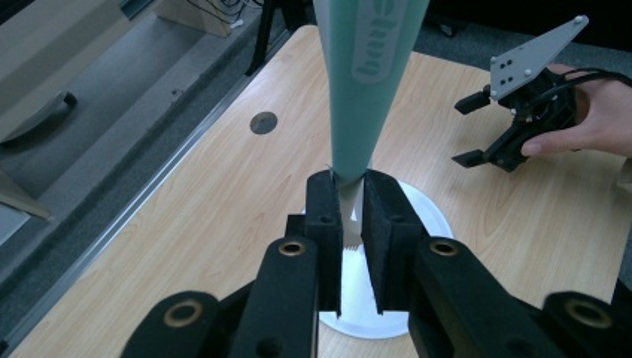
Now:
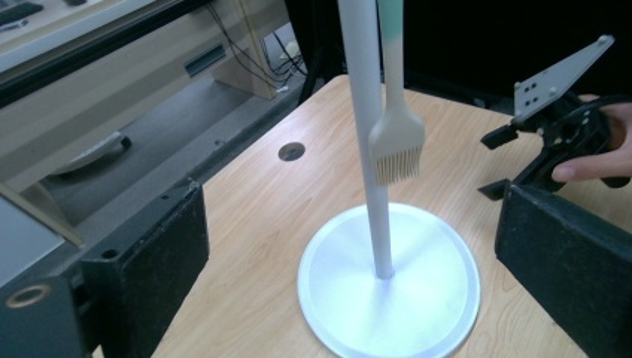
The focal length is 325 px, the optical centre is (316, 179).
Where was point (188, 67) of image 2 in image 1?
[124, 9]
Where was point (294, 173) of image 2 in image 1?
[270, 148]
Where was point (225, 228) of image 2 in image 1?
[209, 214]
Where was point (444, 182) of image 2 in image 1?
[420, 149]
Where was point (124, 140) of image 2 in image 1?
[67, 98]
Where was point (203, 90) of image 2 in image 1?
[147, 29]
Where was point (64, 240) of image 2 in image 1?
[30, 216]
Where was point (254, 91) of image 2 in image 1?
[205, 28]
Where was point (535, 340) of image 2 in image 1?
hidden
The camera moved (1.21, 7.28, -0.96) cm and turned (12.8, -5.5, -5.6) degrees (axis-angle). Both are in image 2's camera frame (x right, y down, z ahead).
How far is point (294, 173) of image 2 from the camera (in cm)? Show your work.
Match in image 1: (270, 148)
Lens distortion: small
Without the rotation = (270, 148) rotated by (-12.8, 5.5, 5.6) degrees = (301, 218)
Disparity in y = 218 - 173 = 45 px
Pixels from centre = 218 - 179 = 39 px
Depth = (focal length * move down - pixels from centre * move ahead) / disparity = (325 * 7.28 - 39 * (-0.96)) / 45 = (2366 - (-37.44)) / 45 = 2403.44 / 45 = 53.4 cm
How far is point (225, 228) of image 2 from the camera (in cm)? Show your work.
Match in image 1: (209, 214)
Lens distortion: small
Without the rotation = (209, 214) rotated by (-12.8, 5.5, 5.6) degrees = (232, 279)
Disparity in y = 279 - 228 = 51 px
Pixels from centre = 279 - 179 = 100 px
Depth = (focal length * move down - pixels from centre * move ahead) / disparity = (325 * 7.28 - 100 * (-0.96)) / 51 = (2366 - (-96)) / 51 = 2462 / 51 = 48.3 cm
